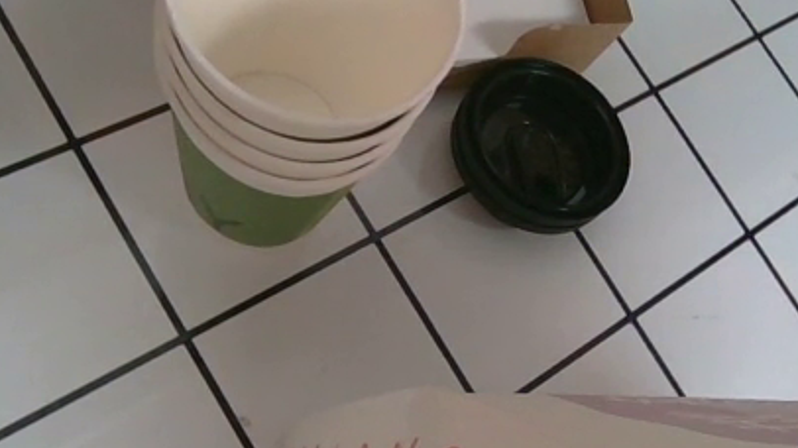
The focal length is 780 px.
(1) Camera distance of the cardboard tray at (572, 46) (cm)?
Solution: roughly 40 cm
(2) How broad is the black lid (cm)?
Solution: roughly 9 cm
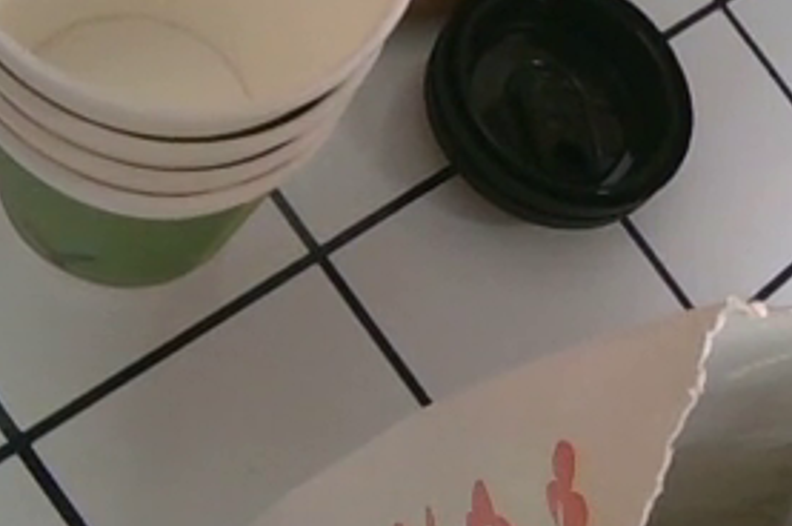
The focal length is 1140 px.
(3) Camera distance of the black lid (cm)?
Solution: roughly 39 cm
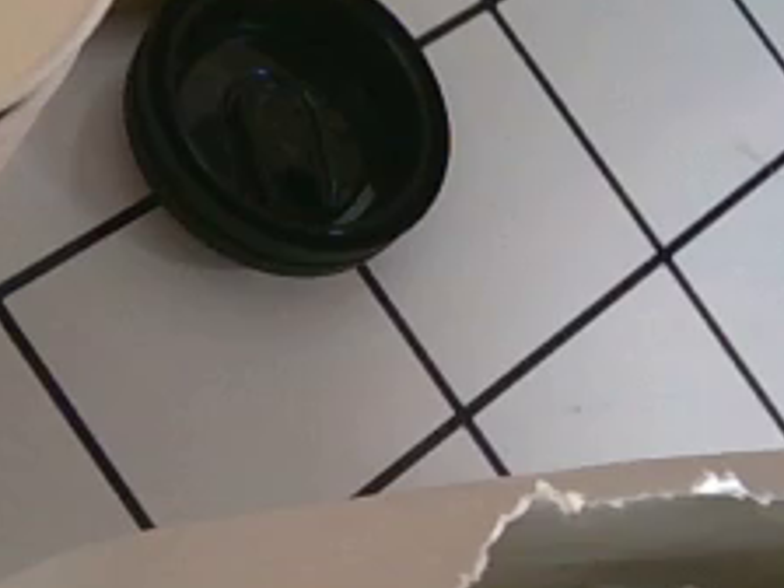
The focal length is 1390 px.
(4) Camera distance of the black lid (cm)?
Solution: roughly 39 cm
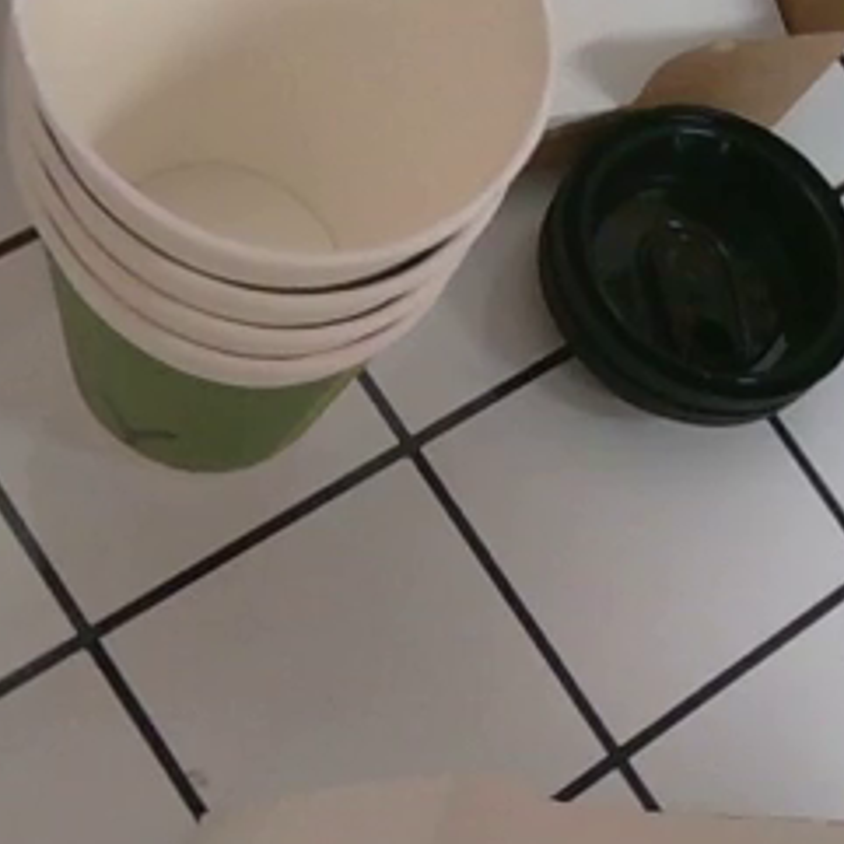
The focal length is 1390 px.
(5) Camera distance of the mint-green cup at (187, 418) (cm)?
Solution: roughly 30 cm
